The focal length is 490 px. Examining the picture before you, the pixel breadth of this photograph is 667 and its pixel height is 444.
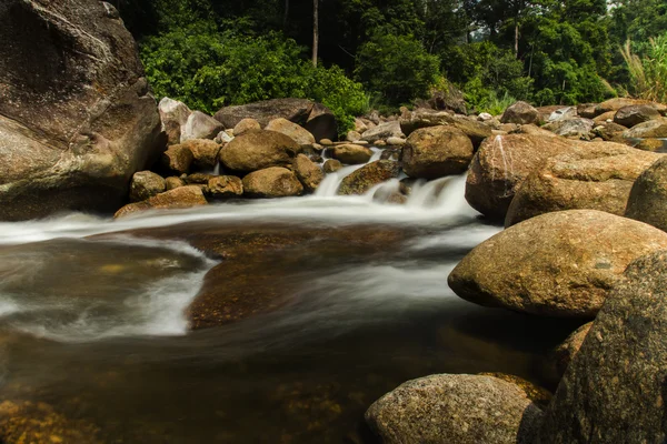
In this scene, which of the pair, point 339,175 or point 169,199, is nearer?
point 169,199

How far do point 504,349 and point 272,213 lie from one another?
19.2 ft

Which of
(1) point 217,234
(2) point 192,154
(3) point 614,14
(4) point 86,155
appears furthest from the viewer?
(3) point 614,14

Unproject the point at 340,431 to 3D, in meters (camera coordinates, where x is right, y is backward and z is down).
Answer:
(0.04, -2.50, 1.08)

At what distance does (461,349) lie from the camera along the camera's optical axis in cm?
331

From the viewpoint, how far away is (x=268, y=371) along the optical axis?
119 inches

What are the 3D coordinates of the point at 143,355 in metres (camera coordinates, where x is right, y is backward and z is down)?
(-1.27, -3.25, 0.90)

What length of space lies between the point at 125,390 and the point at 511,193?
5.18 metres

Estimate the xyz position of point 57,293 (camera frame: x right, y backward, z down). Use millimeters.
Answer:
(-2538, -4461, 659)

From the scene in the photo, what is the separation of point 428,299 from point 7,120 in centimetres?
713

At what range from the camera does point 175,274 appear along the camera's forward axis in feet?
16.8

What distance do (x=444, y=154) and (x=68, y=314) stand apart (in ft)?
21.9

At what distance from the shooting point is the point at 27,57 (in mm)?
7754

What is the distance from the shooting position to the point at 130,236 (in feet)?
22.4

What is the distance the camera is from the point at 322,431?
8.20 feet

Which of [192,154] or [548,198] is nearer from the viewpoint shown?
[548,198]

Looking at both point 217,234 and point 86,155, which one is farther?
point 86,155

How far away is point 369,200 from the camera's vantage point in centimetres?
993

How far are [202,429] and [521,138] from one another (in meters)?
5.55

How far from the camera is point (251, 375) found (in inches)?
117

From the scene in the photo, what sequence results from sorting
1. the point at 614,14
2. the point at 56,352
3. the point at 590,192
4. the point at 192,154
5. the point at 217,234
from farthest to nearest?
the point at 614,14 > the point at 192,154 > the point at 217,234 > the point at 590,192 > the point at 56,352

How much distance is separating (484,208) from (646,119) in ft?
39.6

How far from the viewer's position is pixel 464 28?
29.0m
